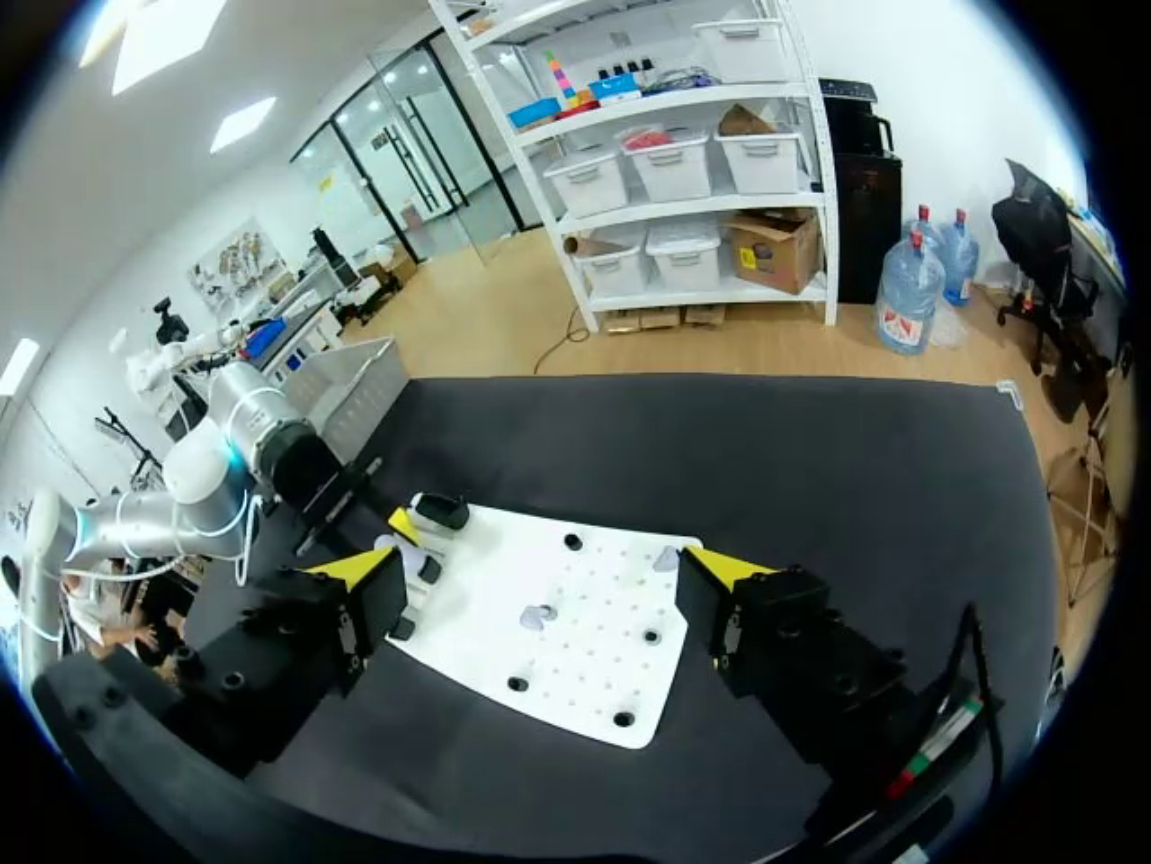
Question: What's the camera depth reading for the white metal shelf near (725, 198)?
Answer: 1096 mm.

